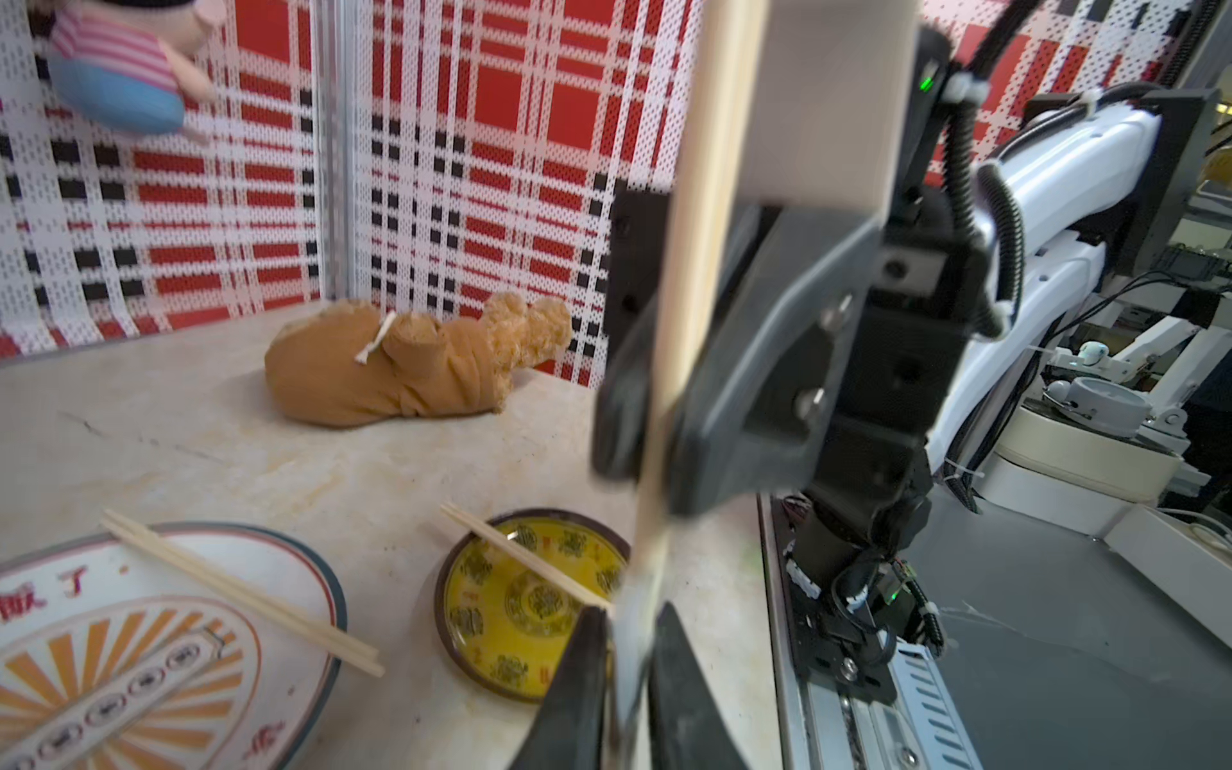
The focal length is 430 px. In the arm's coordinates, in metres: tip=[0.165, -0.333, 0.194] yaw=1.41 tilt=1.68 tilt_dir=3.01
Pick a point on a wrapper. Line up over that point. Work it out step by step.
Wrapper: at (626, 666)
Going straight down, the gripper lands: below the picture
Error right in the picture ≈ -0.001 m
Error up in the picture ≈ -0.017 m (measured in the arm's xy plane; from this camera angle, the point appears above the landing spot)
Picture right, in the arm's axes = (cos(yaw), sin(yaw)) = (cos(1.41), sin(1.41)) = (0.160, 0.987)
Picture up, in the arm's axes = (-sin(yaw), cos(yaw)) = (-0.987, 0.160)
Move = error right · picture right + error up · picture up = -0.001 · (0.160, 0.987) + (-0.017) · (-0.987, 0.160) = (0.017, -0.004) m
Target = tip + move = (0.165, -0.333) + (0.017, -0.004) = (0.182, -0.337) m
Distance to move = √(0.017² + (-0.004)²) = 0.017 m
Already lined up (within 0.02 m)? 0.017 < 0.02, so yes
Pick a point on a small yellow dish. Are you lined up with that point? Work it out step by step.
Small yellow dish: at (493, 620)
Going straight down, the gripper lands: below the picture
Error right in the picture ≈ -0.054 m
Error up in the picture ≈ 0.145 m
Picture right, in the arm's axes = (cos(yaw), sin(yaw)) = (cos(1.41), sin(1.41)) = (0.160, 0.987)
Picture up, in the arm's axes = (-sin(yaw), cos(yaw)) = (-0.987, 0.160)
Move = error right · picture right + error up · picture up = -0.054 · (0.160, 0.987) + 0.145 · (-0.987, 0.160) = (-0.152, -0.030) m
Target = tip + move = (0.165, -0.333) + (-0.152, -0.030) = (0.013, -0.363) m
Distance to move = √((-0.152)² + (-0.030)²) = 0.155 m
Lined up (within 0.02 m)? 0.155 ≥ 0.02, so no
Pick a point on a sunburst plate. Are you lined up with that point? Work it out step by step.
Sunburst plate: at (294, 653)
Going straight down, the gripper lands: below the picture
Error right in the picture ≈ -0.151 m
Error up in the picture ≈ 0.101 m
Picture right, in the arm's axes = (cos(yaw), sin(yaw)) = (cos(1.41), sin(1.41)) = (0.160, 0.987)
Picture up, in the arm's axes = (-sin(yaw), cos(yaw)) = (-0.987, 0.160)
Move = error right · picture right + error up · picture up = -0.151 · (0.160, 0.987) + 0.101 · (-0.987, 0.160) = (-0.124, -0.133) m
Target = tip + move = (0.165, -0.333) + (-0.124, -0.133) = (0.041, -0.466) m
Distance to move = √((-0.124)² + (-0.133)²) = 0.182 m
Lined up (within 0.02 m)? 0.182 ≥ 0.02, so no
